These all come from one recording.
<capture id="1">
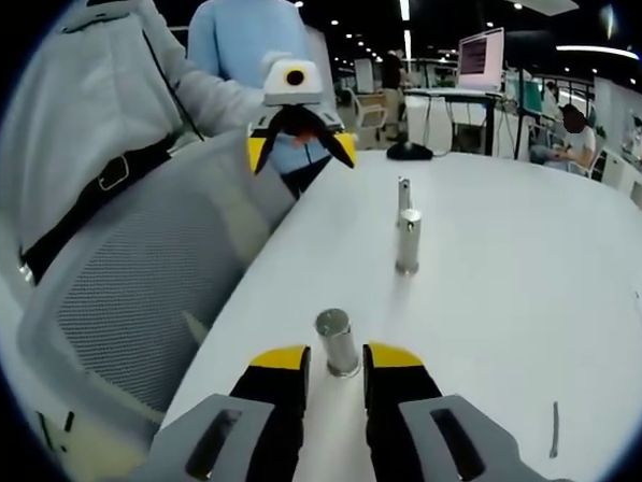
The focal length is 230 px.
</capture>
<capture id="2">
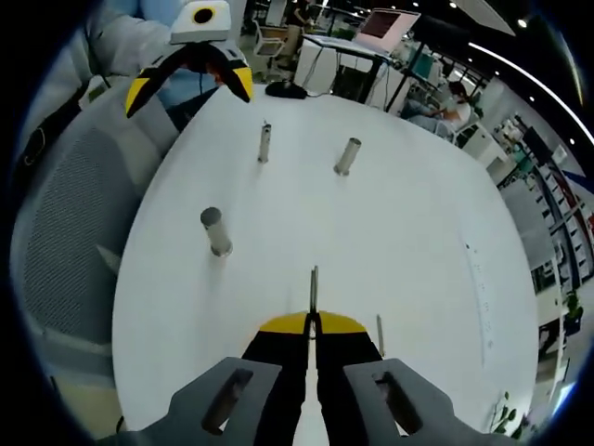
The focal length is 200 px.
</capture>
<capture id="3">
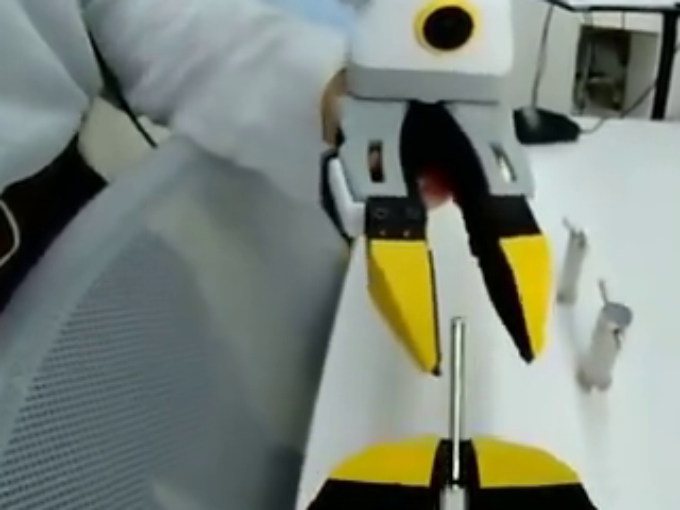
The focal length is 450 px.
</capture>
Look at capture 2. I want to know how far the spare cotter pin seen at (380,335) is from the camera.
194 millimetres
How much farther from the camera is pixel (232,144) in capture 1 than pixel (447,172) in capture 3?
84 millimetres
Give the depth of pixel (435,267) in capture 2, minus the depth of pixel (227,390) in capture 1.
118 millimetres
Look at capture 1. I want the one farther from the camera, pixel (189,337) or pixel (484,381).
pixel (189,337)
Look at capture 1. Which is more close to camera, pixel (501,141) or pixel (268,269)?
pixel (268,269)
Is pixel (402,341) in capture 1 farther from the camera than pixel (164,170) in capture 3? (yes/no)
no
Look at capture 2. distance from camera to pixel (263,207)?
246 millimetres
